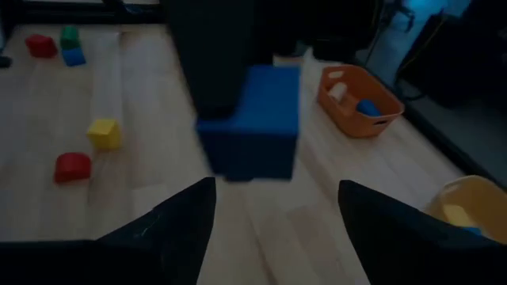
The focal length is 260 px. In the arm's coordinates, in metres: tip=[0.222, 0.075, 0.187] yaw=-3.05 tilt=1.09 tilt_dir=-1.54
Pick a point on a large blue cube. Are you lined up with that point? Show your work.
Large blue cube: at (249, 139)
Going straight down, the gripper lands at: (280, 187)
Offset right in the image ≈ -0.017 m
Offset up in the image ≈ -0.008 m (measured in the arm's xy plane; from this camera angle, the point appears above the landing spot)
Image right, in the arm's axes = (cos(yaw), sin(yaw)) = (cos(-3.05), sin(-3.05)) = (-0.996, -0.091)
Image up, in the arm's axes = (-sin(yaw), cos(yaw)) = (0.091, -0.996)
Move = offset right · image right + offset up · image up = -0.017 · (-0.996, -0.091) + (-0.008) · (0.091, -0.996) = (0.016, 0.010) m
New position = tip + move = (0.222, 0.075) + (0.016, 0.010) = (0.238, 0.085) m
Length of the move = √(0.016² + 0.010²) = 0.019 m
Lined up (within 0.02 m)? 0.019 < 0.02, so yes
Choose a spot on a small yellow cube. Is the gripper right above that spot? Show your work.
Small yellow cube: at (104, 134)
Going straight down, the gripper lands at: (280, 187)
Offset right in the image ≈ -0.194 m
Offset up in the image ≈ 0.183 m
Image right, in the arm's axes = (cos(yaw), sin(yaw)) = (cos(-3.05), sin(-3.05)) = (-0.996, -0.091)
Image up, in the arm's axes = (-sin(yaw), cos(yaw)) = (0.091, -0.996)
Move = offset right · image right + offset up · image up = -0.194 · (-0.996, -0.091) + 0.183 · (0.091, -0.996) = (0.210, -0.165) m
New position = tip + move = (0.222, 0.075) + (0.210, -0.165) = (0.432, -0.090) m
Length of the move = √(0.210² + (-0.165)²) = 0.267 m
Lined up (within 0.02 m)? 0.267 ≥ 0.02, so no
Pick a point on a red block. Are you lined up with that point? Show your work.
Red block: at (73, 167)
Going straight down, the gripper lands at: (280, 187)
Offset right in the image ≈ -0.217 m
Offset up in the image ≈ 0.131 m
Image right, in the arm's axes = (cos(yaw), sin(yaw)) = (cos(-3.05), sin(-3.05)) = (-0.996, -0.091)
Image up, in the arm's axes = (-sin(yaw), cos(yaw)) = (0.091, -0.996)
Move = offset right · image right + offset up · image up = -0.217 · (-0.996, -0.091) + 0.131 · (0.091, -0.996) = (0.228, -0.111) m
New position = tip + move = (0.222, 0.075) + (0.228, -0.111) = (0.450, -0.036) m
Length of the move = √(0.228² + (-0.111)²) = 0.254 m
Lined up (within 0.02 m)? 0.254 ≥ 0.02, so no
